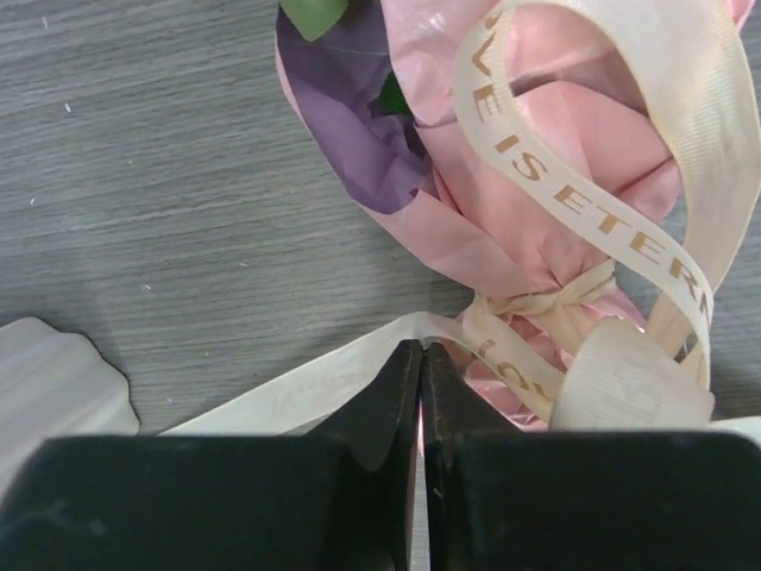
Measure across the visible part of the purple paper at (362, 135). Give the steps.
Actual size ~ 4.8 cm
Edge pixels: (330, 30), (386, 213)
Size in pixels = sqrt((386 - 330)**2 + (213 - 30)**2) = 191 px
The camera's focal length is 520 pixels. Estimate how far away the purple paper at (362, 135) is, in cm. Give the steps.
Distance = focal length * actual size / size in pixels = 520 * 4.8 / 191 = 13.1 cm
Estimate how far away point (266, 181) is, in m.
0.18
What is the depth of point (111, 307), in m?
0.21
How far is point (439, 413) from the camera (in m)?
0.09
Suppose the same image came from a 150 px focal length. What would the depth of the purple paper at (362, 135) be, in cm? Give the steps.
Distance = focal length * actual size / size in pixels = 150 * 4.8 / 191 = 3.8 cm
